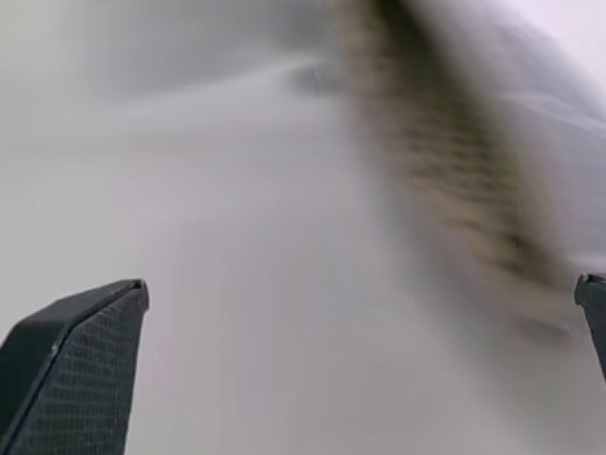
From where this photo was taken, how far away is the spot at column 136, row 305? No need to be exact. The spot at column 136, row 305 sits about 0.10 m away.
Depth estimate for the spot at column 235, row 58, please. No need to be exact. Approximately 0.24 m.
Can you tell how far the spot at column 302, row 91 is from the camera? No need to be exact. Maybe 0.23 m.
